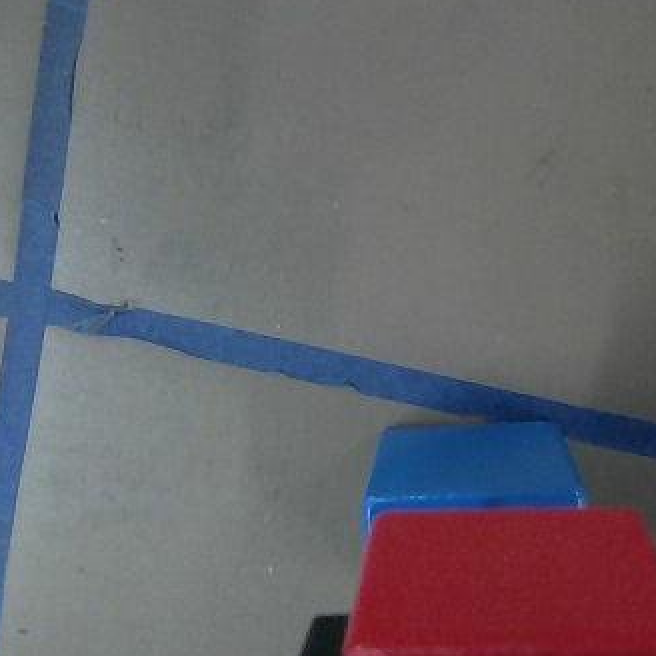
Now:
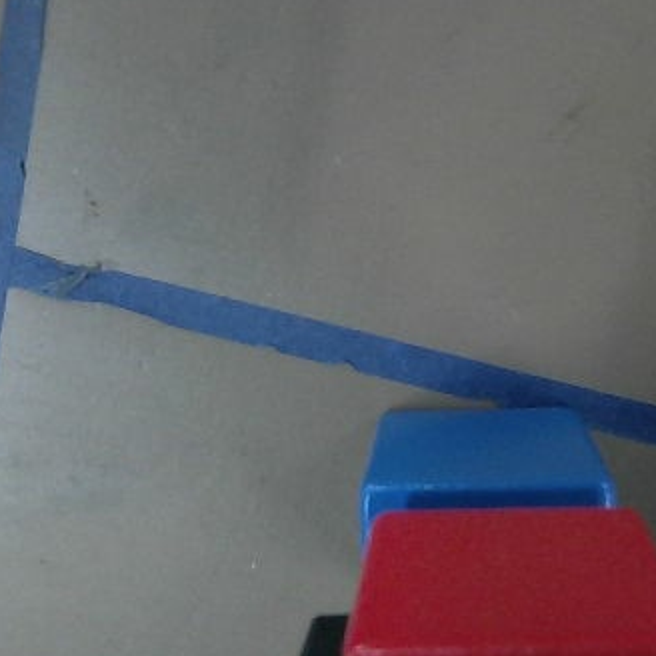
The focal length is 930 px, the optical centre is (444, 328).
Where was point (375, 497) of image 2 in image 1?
[376, 507]
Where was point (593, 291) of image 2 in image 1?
[568, 316]
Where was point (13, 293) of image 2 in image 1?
[49, 330]
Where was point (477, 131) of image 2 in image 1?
[460, 176]
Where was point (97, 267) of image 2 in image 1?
[124, 305]
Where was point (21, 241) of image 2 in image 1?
[56, 284]
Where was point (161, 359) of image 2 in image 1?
[183, 386]
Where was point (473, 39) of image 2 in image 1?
[454, 95]
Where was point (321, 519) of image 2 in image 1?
[329, 526]
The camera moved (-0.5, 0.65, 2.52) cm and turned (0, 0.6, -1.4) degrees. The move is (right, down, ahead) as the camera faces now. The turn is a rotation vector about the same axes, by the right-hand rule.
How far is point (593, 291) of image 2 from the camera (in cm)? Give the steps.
Match in image 1: (568, 316)
Lens distortion: small
Without the rotation = (568, 316) rotated by (0, -0.6, 1.4) degrees = (558, 319)
Parallax in x = 558 - 593 = -35 px
Pixels from centre = 558 - 444 = 114 px
Depth = (focal length * move right - pixels from centre * move ahead) / parallax = (930 * (-0.5) - 114 * 2.52) / (-35) = (-465 - 287.28) / (-35) = -752.28 / (-35) = 21.5 cm
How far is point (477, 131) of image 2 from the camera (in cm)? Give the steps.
Match in image 1: (460, 176)
Lens distortion: small
Without the rotation = (460, 176) rotated by (0, -0.6, 1.4) degrees = (454, 176)
Parallax in y = 176 - 131 = 45 px
Pixels from centre = 176 - 328 = -152 px
Depth = (focal length * move down - pixels from centre * move ahead) / parallax = (930 * 0.65 - (-152) * 2.52) / 45 = (604.5 - (-383.04)) / 45 = 987.54 / 45 = 21.9 cm
